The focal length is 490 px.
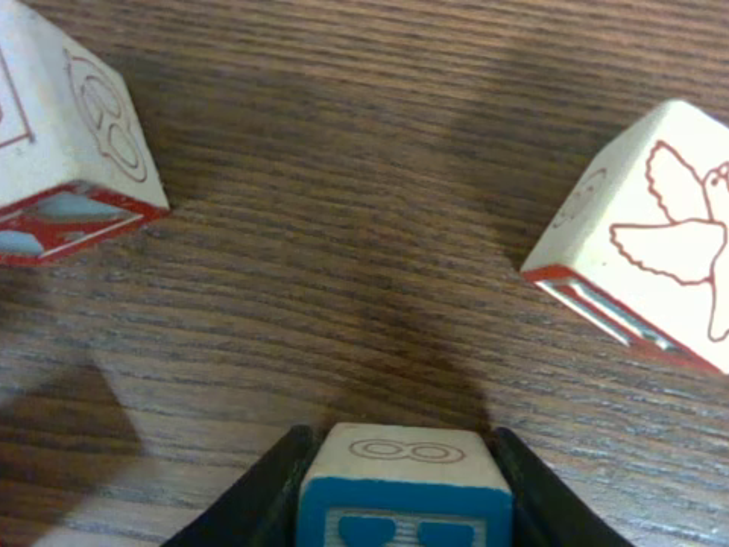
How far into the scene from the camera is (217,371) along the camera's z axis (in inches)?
4.30

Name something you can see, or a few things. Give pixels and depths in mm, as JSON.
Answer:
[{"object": "bird cube", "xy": [684, 236], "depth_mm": 73}]

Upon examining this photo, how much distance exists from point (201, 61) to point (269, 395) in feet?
0.25

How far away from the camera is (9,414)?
11.2 cm

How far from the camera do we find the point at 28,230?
9.2 cm

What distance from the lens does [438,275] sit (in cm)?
10.7

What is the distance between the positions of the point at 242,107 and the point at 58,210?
4.5 centimetres

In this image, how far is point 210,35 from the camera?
115 mm

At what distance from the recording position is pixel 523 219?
0.350 ft

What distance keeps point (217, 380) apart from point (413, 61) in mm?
83

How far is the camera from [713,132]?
0.241 feet

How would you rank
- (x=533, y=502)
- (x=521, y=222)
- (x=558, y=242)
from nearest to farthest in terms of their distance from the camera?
(x=533, y=502) → (x=558, y=242) → (x=521, y=222)

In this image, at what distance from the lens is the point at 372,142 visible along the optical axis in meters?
0.11

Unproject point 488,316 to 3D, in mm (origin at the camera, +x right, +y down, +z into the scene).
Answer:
(27, 9, 106)

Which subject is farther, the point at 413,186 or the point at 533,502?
the point at 413,186

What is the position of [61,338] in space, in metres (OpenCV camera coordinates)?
(-0.066, 0.014, 0.112)

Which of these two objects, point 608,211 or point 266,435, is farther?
point 266,435

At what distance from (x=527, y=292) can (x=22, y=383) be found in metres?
0.11
